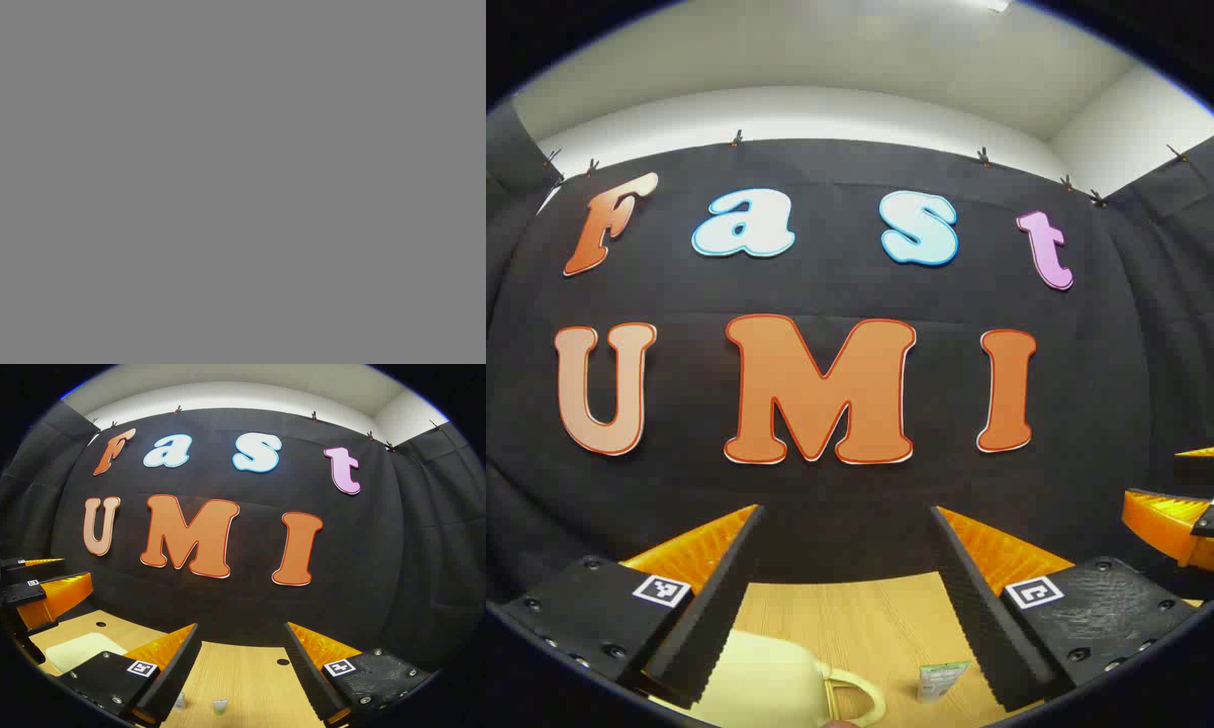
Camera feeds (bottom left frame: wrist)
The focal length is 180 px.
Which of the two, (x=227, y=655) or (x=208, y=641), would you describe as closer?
(x=227, y=655)

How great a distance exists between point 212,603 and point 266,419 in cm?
97.1

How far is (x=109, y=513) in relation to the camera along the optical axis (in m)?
0.599

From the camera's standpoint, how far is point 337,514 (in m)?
0.631

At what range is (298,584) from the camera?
2.098 feet

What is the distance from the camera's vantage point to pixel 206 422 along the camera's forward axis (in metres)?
0.629

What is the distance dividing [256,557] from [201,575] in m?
0.218

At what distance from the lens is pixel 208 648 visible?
24.72 inches

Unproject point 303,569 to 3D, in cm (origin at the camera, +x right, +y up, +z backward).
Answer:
(22.7, -9.9, -63.6)

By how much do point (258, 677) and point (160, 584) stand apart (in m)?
0.559

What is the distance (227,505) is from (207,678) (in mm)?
700

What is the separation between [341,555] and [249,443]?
649 mm

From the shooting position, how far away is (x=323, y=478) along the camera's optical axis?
0.626m

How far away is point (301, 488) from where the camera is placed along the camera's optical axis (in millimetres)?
625

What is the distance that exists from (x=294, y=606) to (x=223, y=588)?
0.296 meters

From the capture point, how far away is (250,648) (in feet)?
2.222

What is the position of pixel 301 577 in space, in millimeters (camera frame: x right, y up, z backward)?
(225, -135, -638)

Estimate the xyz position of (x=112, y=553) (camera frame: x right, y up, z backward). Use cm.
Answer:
(-57.2, -3.4, -61.5)

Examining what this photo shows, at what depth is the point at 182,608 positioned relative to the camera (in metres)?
0.647
